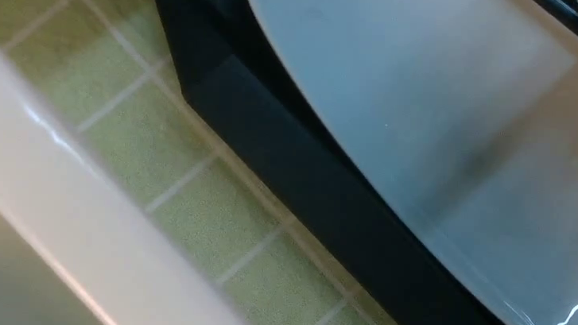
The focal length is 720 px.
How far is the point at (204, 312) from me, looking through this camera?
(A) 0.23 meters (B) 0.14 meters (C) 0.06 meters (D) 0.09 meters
(B) 0.14 meters
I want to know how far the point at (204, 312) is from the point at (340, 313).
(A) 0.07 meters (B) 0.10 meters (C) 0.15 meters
(C) 0.15 meters
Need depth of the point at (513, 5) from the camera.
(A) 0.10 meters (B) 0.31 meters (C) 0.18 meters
(B) 0.31 meters
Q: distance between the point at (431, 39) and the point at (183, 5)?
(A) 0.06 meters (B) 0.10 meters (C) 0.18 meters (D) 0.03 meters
(B) 0.10 meters
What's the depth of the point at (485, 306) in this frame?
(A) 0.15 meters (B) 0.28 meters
(B) 0.28 meters
